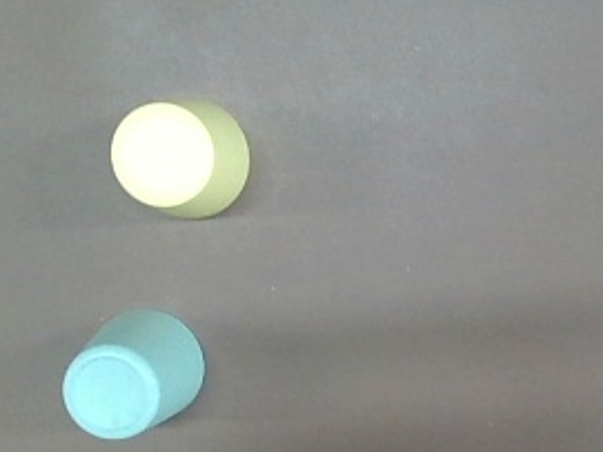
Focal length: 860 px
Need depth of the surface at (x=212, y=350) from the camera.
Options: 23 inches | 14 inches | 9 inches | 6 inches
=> 23 inches
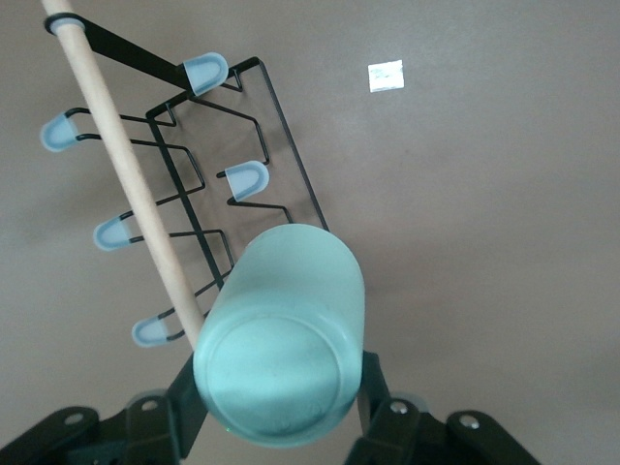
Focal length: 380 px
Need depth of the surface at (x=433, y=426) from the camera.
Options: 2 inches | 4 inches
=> 4 inches
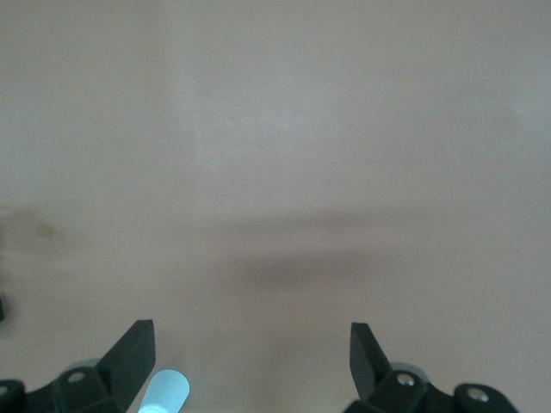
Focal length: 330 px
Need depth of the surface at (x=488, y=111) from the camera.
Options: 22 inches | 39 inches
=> 22 inches
